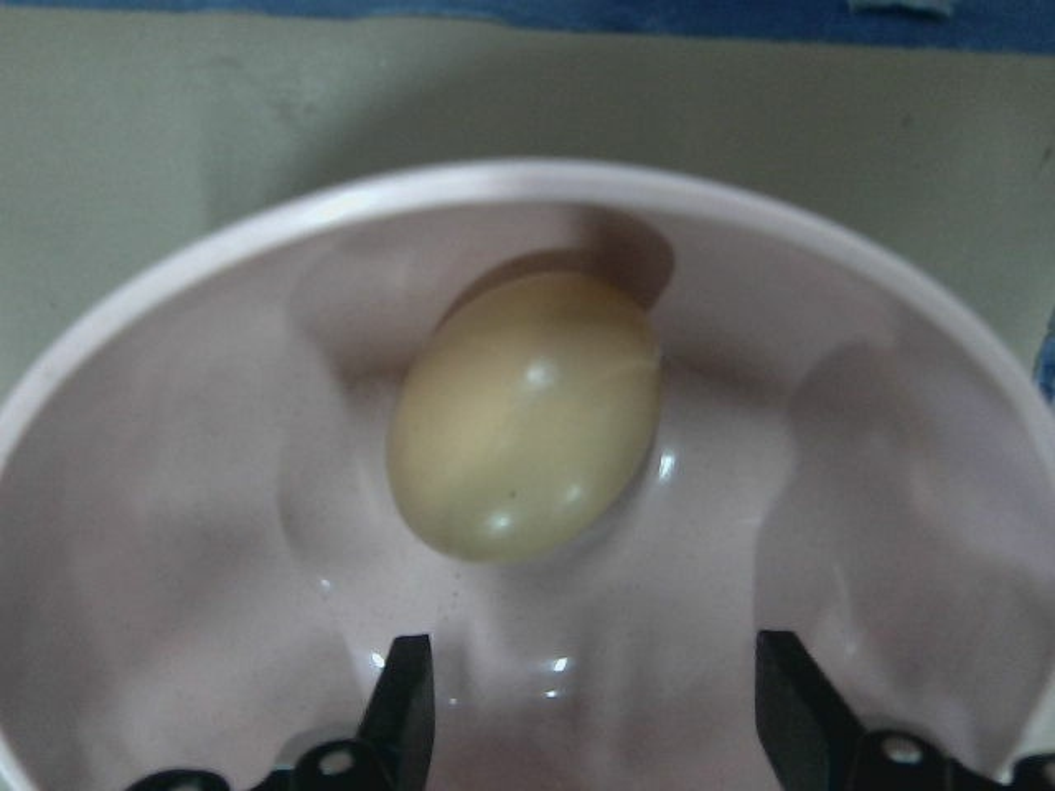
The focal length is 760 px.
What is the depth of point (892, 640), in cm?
13.0
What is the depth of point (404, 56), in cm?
13.0
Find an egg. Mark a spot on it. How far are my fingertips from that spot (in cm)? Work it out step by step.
Where the fingertips would meet: at (591, 672), depth ~ 16.0 cm
Egg: at (521, 429), depth ~ 12.2 cm
Ahead = object depth - fingertip depth = 12.2 - 16.0 = -3.8 cm
Right of the fingertips ~ -1.4 cm
Down from the fingertips ~ -5.3 cm
Total distance = sqrt(ahead**2 + right**2 + down**2) = sqrt((-3.8)**2 + (-1.4)**2 + (-5.3)**2) = 6.7 cm
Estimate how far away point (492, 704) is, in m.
0.174
